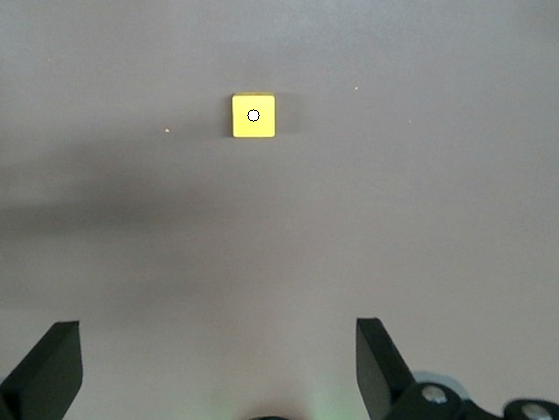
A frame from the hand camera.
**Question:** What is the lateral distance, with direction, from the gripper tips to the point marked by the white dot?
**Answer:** right by 19mm

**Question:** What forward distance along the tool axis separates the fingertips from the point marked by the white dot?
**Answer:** 403mm

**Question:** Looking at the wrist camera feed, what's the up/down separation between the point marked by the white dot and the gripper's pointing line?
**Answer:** up by 64mm

